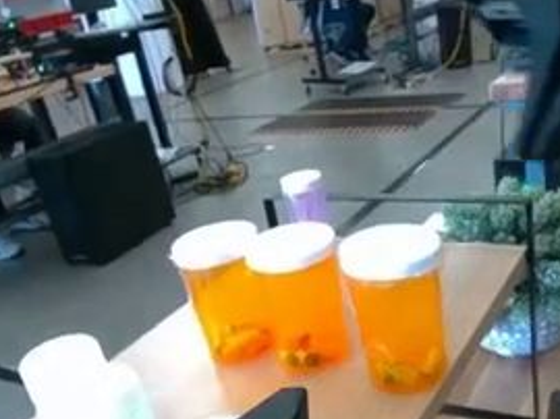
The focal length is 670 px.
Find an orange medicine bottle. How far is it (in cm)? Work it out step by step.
Position in the image: (386, 252)
Edge pixels: (388, 224), (396, 392)
Size in the image = √((396 − 388)² + (392 − 224)²) = 168 px
Physical size ≈ 7.9 cm
Depth = focal length × physical size / size in the image = 670 × 7.9 / 168 = 31.5 cm
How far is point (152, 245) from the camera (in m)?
3.51
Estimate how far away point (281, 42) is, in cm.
611.1
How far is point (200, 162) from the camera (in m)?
4.46
